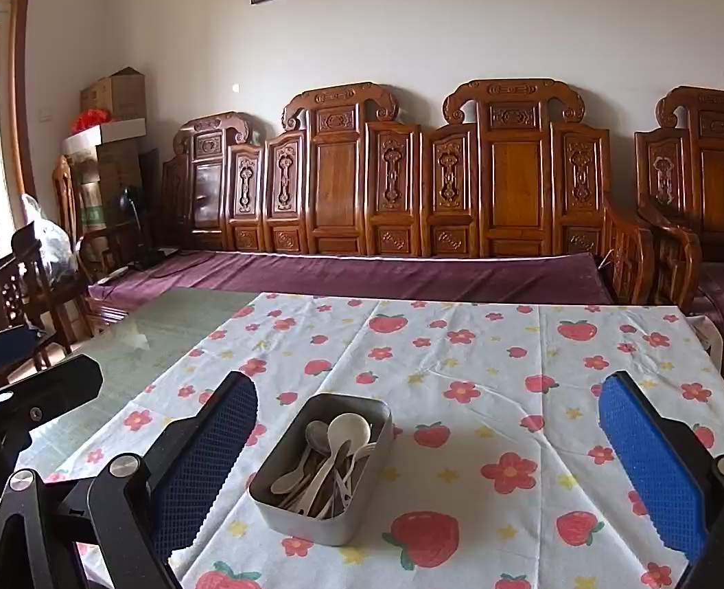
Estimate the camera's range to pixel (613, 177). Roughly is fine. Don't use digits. four feet
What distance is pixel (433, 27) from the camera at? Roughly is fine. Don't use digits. four feet
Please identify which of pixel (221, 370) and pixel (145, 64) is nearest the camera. pixel (221, 370)
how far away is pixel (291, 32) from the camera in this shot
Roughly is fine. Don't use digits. five feet
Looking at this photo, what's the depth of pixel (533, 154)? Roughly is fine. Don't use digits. four feet
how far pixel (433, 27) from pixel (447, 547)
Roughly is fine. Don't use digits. five feet
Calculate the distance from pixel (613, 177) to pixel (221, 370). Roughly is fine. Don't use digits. five feet
